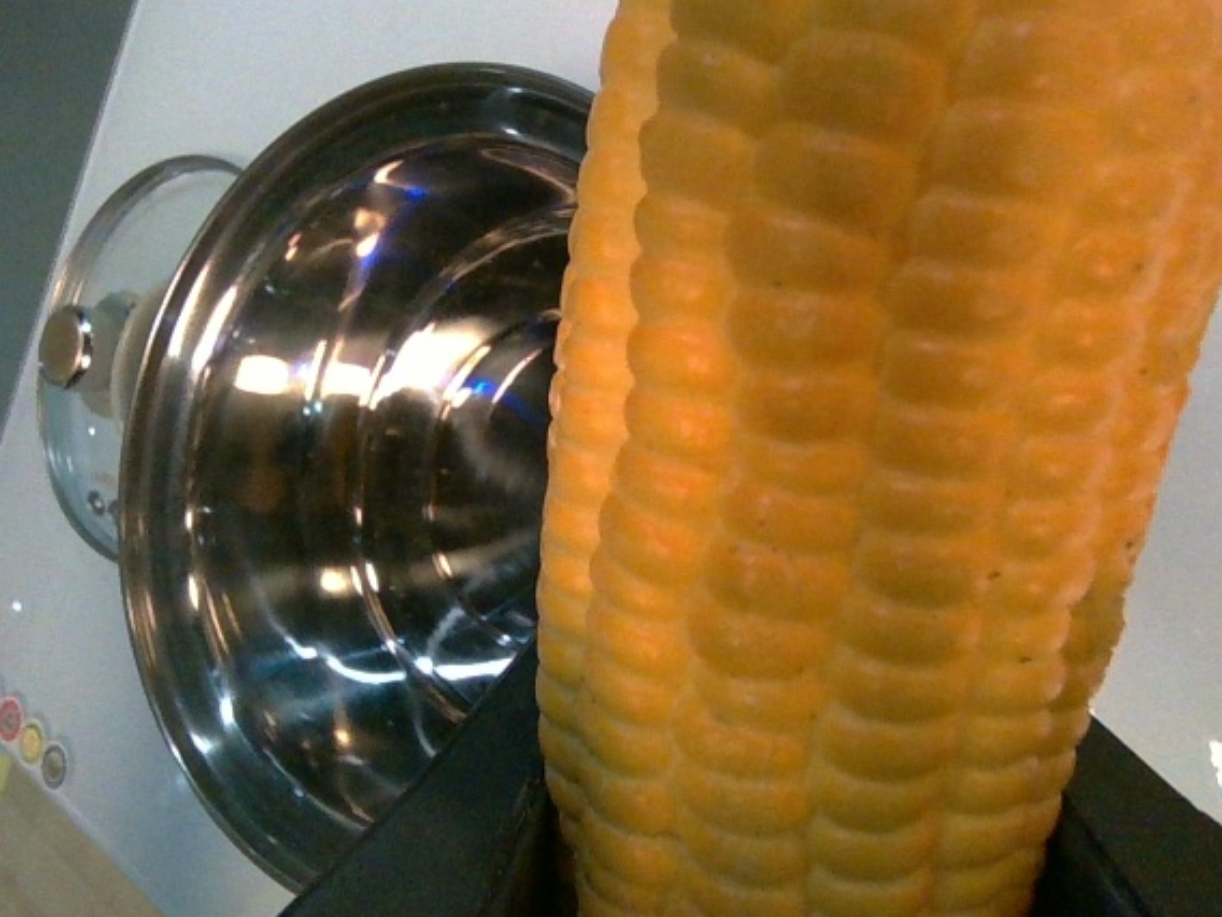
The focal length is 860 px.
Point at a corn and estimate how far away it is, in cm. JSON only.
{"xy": [926, 136], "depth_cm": 5.5}
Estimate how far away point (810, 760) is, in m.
0.060
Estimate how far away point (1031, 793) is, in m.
0.063
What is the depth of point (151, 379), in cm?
30.2
